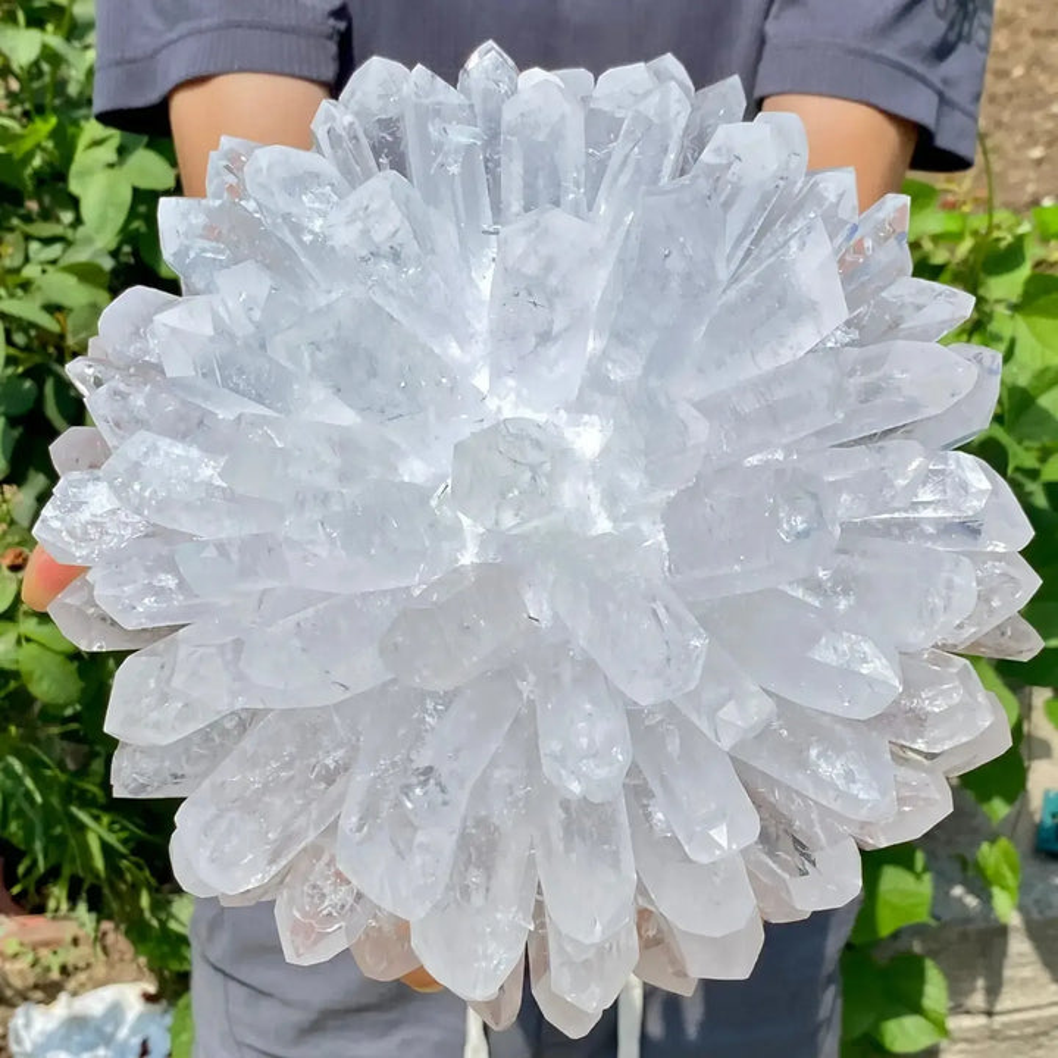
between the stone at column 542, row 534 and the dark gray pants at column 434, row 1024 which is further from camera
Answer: The dark gray pants is deeper.
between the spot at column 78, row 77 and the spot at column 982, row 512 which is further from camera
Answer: The spot at column 78, row 77 is deeper.
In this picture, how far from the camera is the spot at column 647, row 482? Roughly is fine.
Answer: Depth: 0.59 m.
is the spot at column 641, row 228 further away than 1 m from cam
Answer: No
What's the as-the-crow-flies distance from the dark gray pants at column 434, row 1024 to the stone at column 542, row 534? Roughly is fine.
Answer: About 0.38 m.
